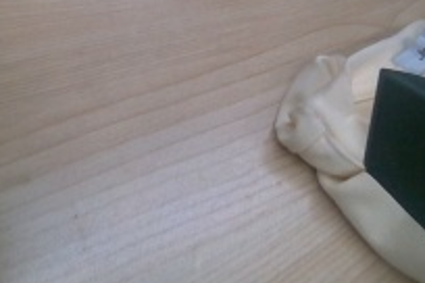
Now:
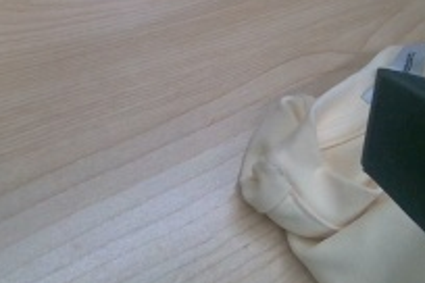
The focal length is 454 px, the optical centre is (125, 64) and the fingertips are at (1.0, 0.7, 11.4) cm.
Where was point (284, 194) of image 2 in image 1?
[318, 135]
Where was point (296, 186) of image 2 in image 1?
[330, 128]
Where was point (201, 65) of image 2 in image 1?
[241, 26]
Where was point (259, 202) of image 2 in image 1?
[293, 143]
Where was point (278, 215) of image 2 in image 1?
[310, 154]
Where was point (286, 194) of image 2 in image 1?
[320, 135]
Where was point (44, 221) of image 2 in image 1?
[97, 147]
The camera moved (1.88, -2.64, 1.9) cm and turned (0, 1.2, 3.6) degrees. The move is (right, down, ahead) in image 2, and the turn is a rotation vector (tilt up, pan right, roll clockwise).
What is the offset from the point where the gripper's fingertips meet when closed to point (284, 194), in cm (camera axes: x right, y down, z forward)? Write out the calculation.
Match in image 1: (318, 135)
Lens distortion: small
Without the rotation = (318, 135) rotated by (0, -1.2, -3.6) degrees = (311, 123)
Parallax in y = 123 - 194 = -71 px
Pixels from centre = 123 - 64 = 59 px
Depth = (focal length · move down - pixels from centre · move ahead) / parallax = (454 · (-2.64) - 59 · 1.9) / (-71) = (-1198.56 - 112.1) / (-71) = -1310.66 / (-71) = 18.5 cm
Right of the camera = (x - centre x) · depth / focal length = (284 - 125) · 18.5 / 454 = 6.5 cm
Down from the camera = (y - centre y) · depth / focal length = (194 - 64) · 18.5 / 454 = 5.3 cm
Offset = (right, down, depth) - fingertips = (6.5, 5.3, 18.5) - (1.0, 0.7, 11.4) = (5.5, 4.6, 7.1) cm
Is that point where the fingertips would close? no
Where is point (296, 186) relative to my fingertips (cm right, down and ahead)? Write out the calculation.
Match in image 1: (330, 128)
Lens distortion: small
Without the rotation = (330, 128) rotated by (0, -1.2, -3.6) degrees = (322, 115)
Parallax in y = 115 - 186 = -71 px
Pixels from centre = 115 - 64 = 51 px
Depth = (focal length · move down - pixels from centre · move ahead) / parallax = (454 · (-2.64) - 51 · 1.9) / (-71) = (-1198.56 - 96.9) / (-71) = -1295.46 / (-71) = 18.2 cm
Right of the camera = (x - centre x) · depth / focal length = (296 - 125) · 18.2 / 454 = 6.9 cm
Down from the camera = (y - centre y) · depth / focal length = (186 - 64) · 18.2 / 454 = 4.9 cm
Offset = (right, down, depth) - fingertips = (6.9, 4.9, 18.2) - (1.0, 0.7, 11.4) = (5.9, 4.2, 6.8) cm
Is that point where the fingertips would close? no
